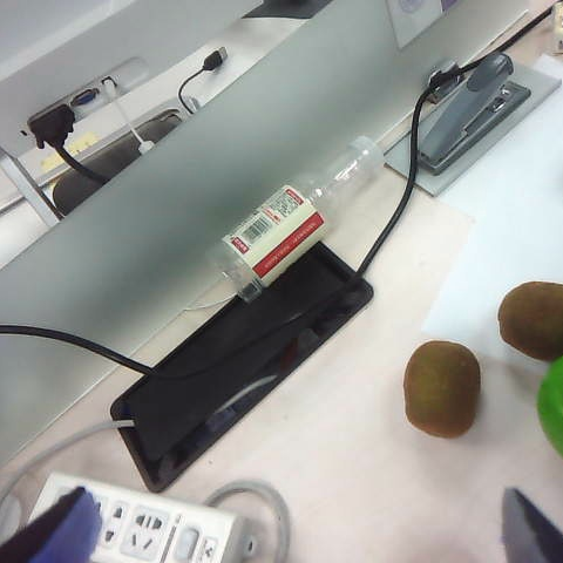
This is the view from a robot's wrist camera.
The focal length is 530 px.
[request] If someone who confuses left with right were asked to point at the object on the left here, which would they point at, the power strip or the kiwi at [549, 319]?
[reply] The kiwi.
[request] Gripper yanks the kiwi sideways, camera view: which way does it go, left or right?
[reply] Left.
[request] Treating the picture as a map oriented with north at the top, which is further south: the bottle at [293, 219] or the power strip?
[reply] The power strip.
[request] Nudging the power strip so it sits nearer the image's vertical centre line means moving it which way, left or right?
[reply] Right.
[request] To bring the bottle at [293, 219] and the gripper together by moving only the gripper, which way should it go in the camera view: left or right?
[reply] Left.
